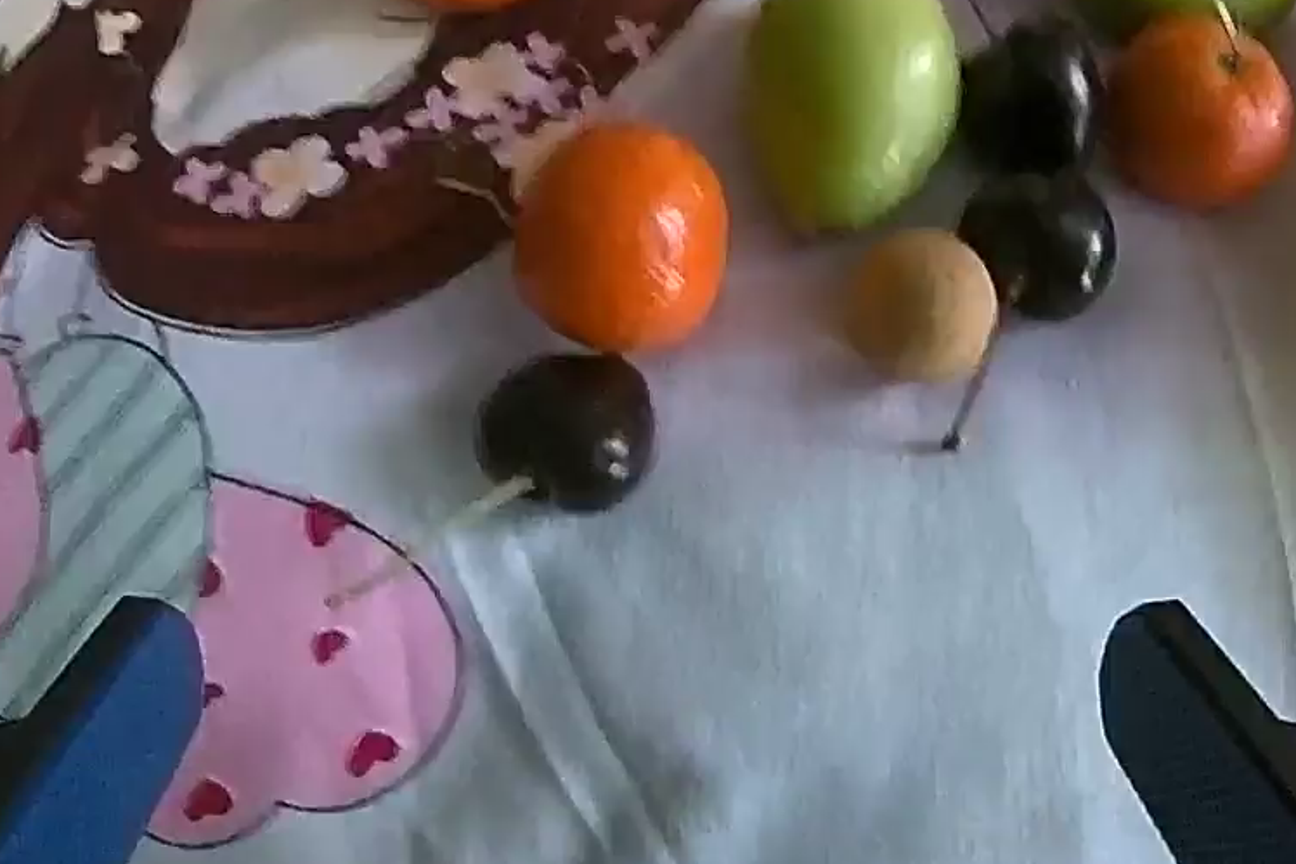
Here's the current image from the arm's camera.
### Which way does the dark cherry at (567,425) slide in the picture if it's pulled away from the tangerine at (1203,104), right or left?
left

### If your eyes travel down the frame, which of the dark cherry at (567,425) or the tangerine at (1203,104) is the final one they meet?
the dark cherry

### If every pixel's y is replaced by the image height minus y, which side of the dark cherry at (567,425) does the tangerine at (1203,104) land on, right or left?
right

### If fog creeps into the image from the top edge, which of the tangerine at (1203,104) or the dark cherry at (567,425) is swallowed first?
the tangerine

